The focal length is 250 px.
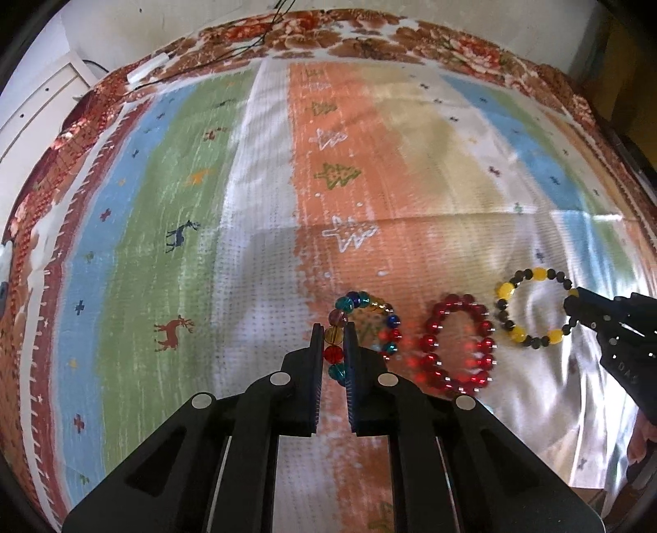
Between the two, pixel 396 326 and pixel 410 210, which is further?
pixel 410 210

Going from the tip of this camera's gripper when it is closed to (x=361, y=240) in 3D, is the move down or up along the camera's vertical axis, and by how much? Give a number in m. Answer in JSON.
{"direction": "up", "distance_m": 0.058}

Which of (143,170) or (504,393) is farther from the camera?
(143,170)

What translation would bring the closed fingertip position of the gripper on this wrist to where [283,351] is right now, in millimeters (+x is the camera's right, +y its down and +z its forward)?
(-31, 16, 22)

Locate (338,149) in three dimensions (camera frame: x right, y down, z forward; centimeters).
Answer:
(0.5, -12.6, 24.2)

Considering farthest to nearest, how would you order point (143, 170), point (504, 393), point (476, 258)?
point (143, 170) > point (476, 258) > point (504, 393)

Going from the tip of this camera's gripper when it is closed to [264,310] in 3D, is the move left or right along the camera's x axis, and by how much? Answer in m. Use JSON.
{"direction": "left", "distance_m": 0.045}

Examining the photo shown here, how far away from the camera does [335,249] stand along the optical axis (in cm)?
18.8

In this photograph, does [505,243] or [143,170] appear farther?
[143,170]

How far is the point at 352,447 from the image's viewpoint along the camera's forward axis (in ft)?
0.415

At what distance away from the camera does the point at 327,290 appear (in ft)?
0.567

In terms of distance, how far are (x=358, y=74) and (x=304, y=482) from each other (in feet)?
1.746

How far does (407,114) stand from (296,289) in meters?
0.279

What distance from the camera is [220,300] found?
0.539ft

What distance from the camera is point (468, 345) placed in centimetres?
15.8

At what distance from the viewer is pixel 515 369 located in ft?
0.484

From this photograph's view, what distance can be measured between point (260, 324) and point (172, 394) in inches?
3.29

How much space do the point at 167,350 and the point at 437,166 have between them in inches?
11.69

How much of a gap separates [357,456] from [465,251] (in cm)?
17.4

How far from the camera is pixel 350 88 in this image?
31.1 cm

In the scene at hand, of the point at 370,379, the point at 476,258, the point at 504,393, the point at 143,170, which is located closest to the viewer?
the point at 370,379

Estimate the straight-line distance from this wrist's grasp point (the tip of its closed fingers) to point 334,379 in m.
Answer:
0.034

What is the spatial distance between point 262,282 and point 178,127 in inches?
11.48

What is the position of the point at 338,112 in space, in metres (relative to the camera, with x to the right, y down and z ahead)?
(0.007, -0.201, 0.276)

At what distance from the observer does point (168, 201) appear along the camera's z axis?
0.205 m

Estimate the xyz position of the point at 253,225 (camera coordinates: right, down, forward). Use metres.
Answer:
(-0.064, -0.036, 0.195)

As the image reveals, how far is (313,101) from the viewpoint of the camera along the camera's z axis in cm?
28.9
